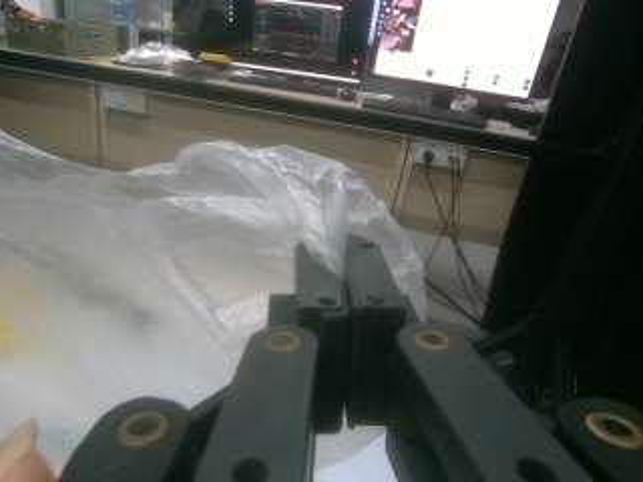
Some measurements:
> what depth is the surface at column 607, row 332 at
118.6 centimetres
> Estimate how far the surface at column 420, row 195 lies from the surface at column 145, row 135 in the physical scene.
108.7 centimetres
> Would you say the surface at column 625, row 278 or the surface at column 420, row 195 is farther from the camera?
the surface at column 420, row 195
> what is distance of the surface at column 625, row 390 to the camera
116.3 centimetres
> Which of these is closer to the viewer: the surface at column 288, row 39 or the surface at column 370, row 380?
the surface at column 370, row 380
